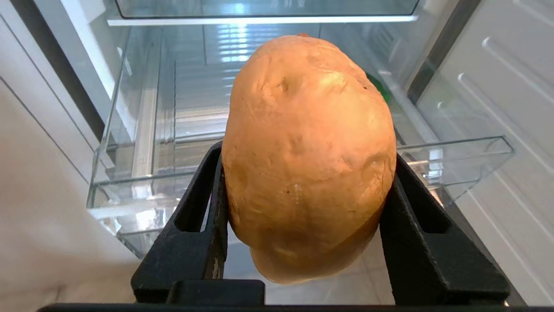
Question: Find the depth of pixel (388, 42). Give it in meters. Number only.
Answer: 0.543

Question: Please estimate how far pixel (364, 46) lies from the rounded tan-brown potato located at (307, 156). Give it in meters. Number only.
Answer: 0.581

